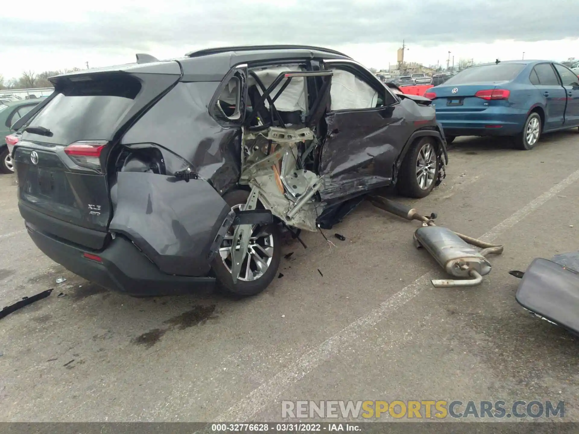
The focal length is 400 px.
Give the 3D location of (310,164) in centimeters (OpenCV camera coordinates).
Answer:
(21, -52, 402)

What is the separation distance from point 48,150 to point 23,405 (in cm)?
160

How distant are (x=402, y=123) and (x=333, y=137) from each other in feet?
4.18

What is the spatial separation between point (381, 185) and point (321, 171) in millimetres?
1028

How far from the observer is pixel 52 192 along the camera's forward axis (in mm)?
2838

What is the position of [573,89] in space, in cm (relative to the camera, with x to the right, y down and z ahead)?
(617, -278, 878)

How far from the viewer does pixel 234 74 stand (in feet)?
10.3

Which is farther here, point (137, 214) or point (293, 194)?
point (293, 194)

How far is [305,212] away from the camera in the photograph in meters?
3.86

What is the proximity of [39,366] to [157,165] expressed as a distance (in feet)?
5.10

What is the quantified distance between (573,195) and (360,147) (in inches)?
126

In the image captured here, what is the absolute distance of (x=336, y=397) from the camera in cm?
232

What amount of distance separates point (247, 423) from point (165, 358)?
82 centimetres

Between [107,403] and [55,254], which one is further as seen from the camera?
[55,254]

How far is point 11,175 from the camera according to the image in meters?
8.69

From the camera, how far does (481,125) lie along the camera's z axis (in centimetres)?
750

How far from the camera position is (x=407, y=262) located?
151 inches

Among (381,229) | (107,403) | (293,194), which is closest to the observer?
(107,403)

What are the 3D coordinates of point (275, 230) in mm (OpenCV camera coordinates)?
(-123, 115, 3480)

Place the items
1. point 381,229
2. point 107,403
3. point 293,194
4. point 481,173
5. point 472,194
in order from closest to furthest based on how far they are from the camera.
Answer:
point 107,403
point 293,194
point 381,229
point 472,194
point 481,173

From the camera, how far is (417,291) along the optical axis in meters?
3.34

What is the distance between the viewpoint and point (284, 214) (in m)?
3.57

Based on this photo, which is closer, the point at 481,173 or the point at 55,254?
the point at 55,254
